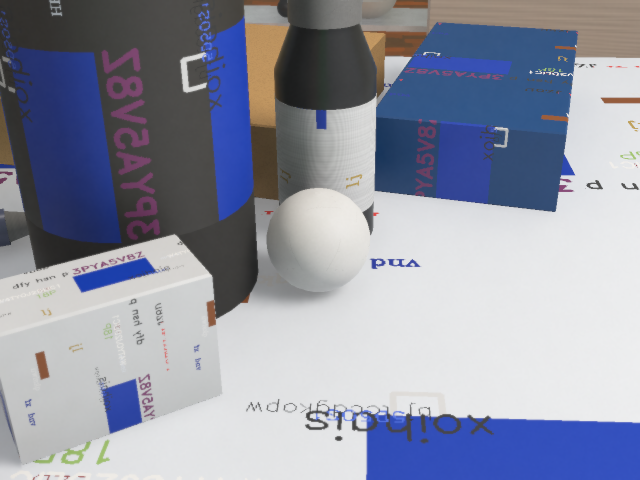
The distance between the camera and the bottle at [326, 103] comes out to 327 mm.
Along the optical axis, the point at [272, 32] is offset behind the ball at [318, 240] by 228 mm.
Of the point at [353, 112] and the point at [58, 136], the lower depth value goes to the point at [58, 136].
